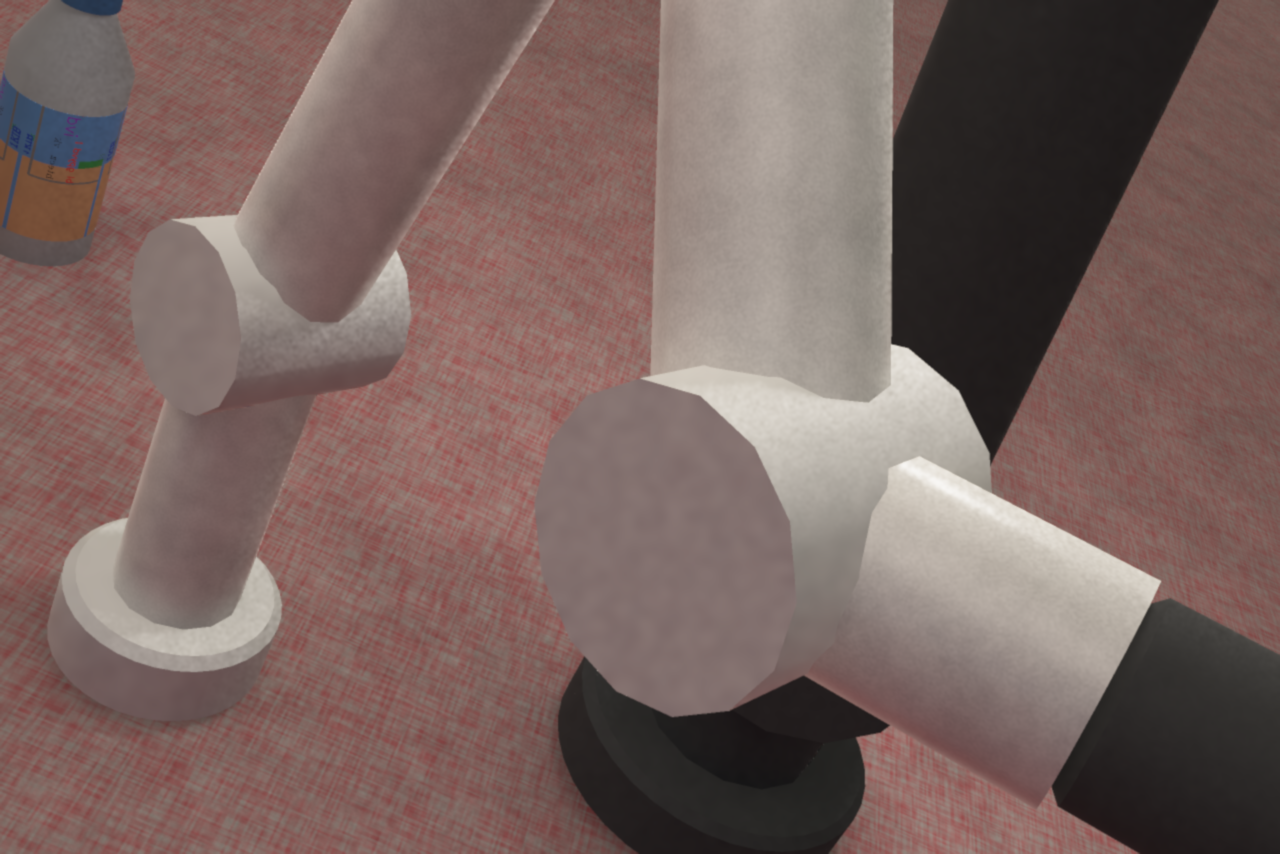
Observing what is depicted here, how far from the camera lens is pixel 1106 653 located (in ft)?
0.857

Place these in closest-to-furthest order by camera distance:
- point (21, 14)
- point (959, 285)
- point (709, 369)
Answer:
point (709, 369) → point (959, 285) → point (21, 14)

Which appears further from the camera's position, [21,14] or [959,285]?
[21,14]

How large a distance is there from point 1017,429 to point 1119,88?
61.7 centimetres

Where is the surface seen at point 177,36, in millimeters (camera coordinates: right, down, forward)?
(-302, -255, 1007)

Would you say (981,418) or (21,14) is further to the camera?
(21,14)

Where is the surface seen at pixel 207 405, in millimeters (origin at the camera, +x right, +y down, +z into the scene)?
(-137, -7, 487)

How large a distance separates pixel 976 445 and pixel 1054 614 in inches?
1.94

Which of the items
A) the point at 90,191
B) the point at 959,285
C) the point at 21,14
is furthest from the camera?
the point at 21,14

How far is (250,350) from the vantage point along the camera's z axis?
18.67 inches

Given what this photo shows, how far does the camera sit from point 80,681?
56.1cm

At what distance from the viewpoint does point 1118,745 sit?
0.855 ft

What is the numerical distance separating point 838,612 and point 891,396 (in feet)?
0.152

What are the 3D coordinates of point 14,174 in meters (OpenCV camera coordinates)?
(-0.295, -0.119, 0.728)

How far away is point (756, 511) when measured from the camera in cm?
26.2

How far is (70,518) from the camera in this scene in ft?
2.078

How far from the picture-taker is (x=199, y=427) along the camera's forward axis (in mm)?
514

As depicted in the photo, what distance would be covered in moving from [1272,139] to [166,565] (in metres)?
1.900

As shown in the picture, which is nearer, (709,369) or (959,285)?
(709,369)

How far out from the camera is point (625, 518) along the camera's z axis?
28.2 cm

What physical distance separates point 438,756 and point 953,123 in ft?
1.037

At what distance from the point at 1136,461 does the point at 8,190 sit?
764mm

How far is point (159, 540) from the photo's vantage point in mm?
542
